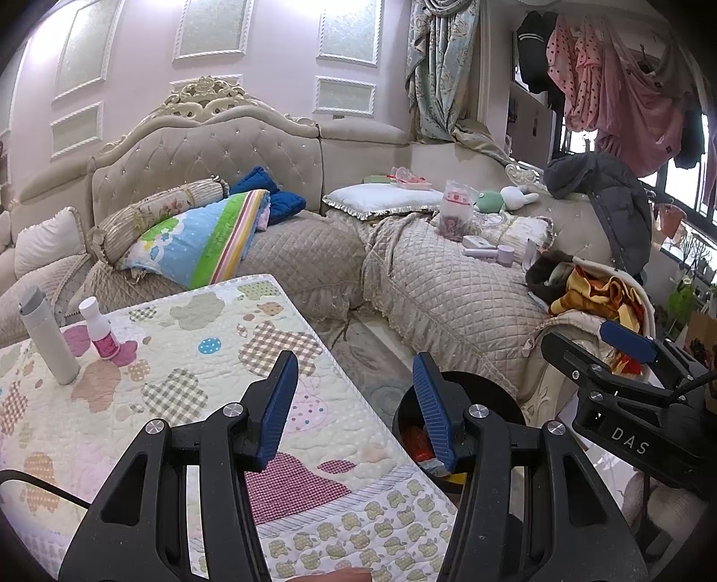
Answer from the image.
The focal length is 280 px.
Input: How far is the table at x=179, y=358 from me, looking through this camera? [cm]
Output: Approximately 37.0 cm.
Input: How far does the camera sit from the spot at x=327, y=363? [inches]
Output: About 15.9 in from the camera.
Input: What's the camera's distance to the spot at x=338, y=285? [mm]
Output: Somewhere near 1252 mm.
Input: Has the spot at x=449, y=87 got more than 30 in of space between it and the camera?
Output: Yes
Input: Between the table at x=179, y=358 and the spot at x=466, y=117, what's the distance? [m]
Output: Close to 1.975 m.
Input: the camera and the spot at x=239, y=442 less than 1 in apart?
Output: No
